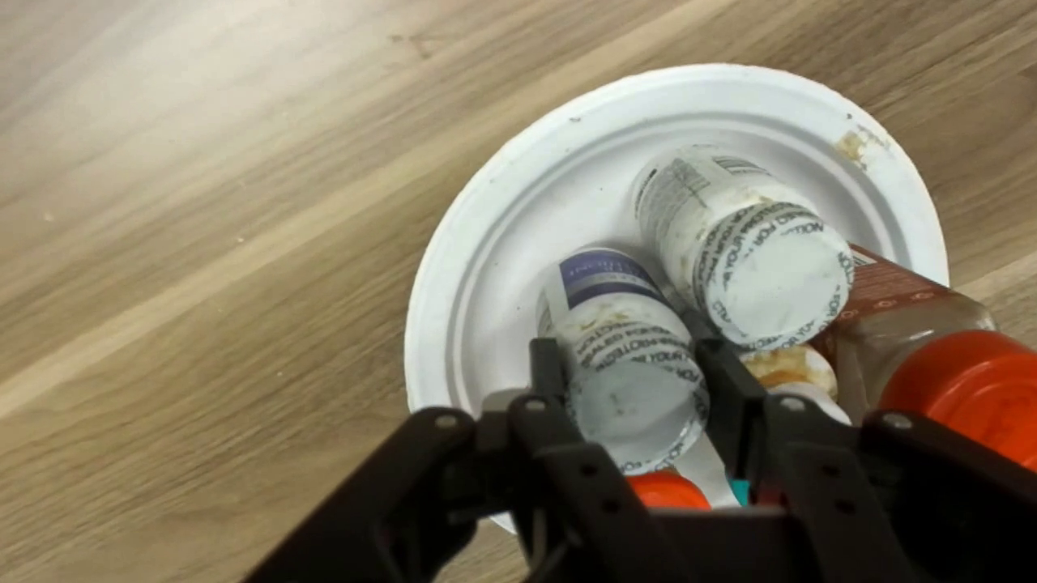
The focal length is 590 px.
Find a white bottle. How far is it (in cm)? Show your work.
Location: (757, 261)
Edges: (686, 299), (791, 188)
Size in the image = √((791 − 686)² + (299 − 188)²) = 153 px
Actual size ≈ 4.1 cm
Distance from the camera = focal length × actual size / size in the image = 590 × 4.1 / 153 = 15.8 cm
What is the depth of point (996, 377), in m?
0.146
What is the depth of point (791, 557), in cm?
8.6
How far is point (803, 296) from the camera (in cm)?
16.1
